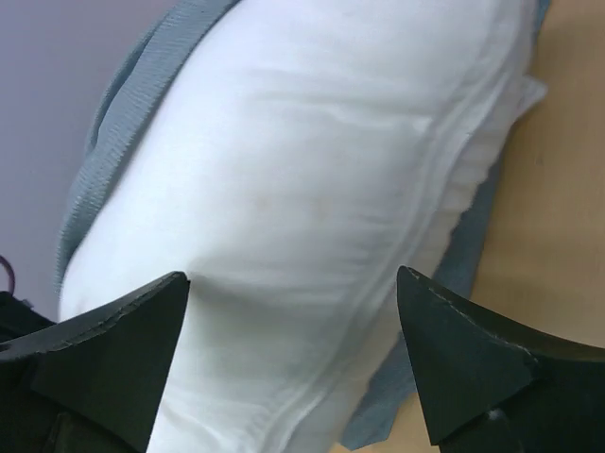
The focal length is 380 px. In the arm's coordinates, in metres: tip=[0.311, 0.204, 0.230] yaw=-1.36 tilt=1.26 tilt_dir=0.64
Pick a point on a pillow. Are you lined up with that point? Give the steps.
Pillow: at (312, 189)
Where the gripper would land if lowered straight down: (515, 281)
Gap right in the image: about 0.006 m (as if seen from straight overhead; perspective puts the point's pixel left of the landing spot)
Gap up in the image: about 0.036 m
Image right, in the arm's axes = (cos(yaw), sin(yaw)) = (cos(-1.36), sin(-1.36)) = (0.209, -0.978)
Image up, in the arm's axes = (-sin(yaw), cos(yaw)) = (0.978, 0.209)
Move = gap right * image right + gap up * image up = 0.006 * (0.209, -0.978) + 0.036 * (0.978, 0.209) = (0.036, 0.002) m
Target = tip + move = (0.311, 0.204) + (0.036, 0.002) = (0.347, 0.206) m
Distance to move = sqrt(0.036^2 + 0.002^2) = 0.036 m
Lined up (within 0.02 m)? 0.036 >= 0.02, so no
